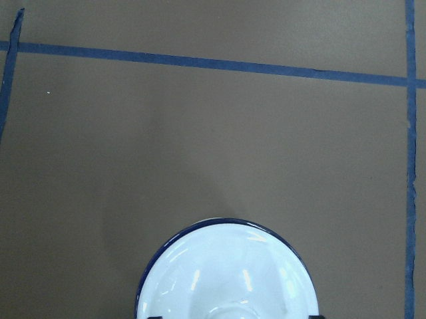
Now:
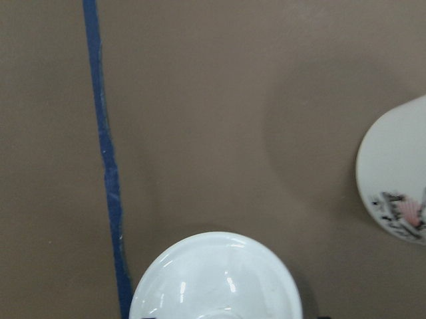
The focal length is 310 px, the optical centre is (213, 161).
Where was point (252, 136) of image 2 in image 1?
[94, 215]
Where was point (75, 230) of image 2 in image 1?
out of view
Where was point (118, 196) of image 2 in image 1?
out of view
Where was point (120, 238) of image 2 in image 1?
out of view
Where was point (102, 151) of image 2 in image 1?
out of view
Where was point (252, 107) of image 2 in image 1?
[101, 193]
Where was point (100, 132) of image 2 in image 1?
out of view
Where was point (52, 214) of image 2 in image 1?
out of view
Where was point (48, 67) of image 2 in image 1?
out of view
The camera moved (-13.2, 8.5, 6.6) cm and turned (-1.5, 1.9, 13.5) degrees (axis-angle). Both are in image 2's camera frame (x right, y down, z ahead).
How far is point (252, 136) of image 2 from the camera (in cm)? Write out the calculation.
Same point in image 1: (94, 215)
Lens distortion: small
Without the rotation = (94, 215) rotated by (1.5, -1.9, -13.5) degrees = (98, 235)
Disparity in x = 98 − 252 = -154 px
Pixels from centre = 98 − 213 = -115 px
Depth = (focal length × move right − pixels from centre × move ahead) ÷ disparity = (310 × (-13.2) − (-115) × 6.6) ÷ (-154) = (-4092 − (-759)) ÷ (-154) = -3333 ÷ (-154) = 21.6 cm
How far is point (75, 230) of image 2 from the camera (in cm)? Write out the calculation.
Same point in image 1: out of view, so can't triangulate
Estimated depth ≈ 20.3 cm
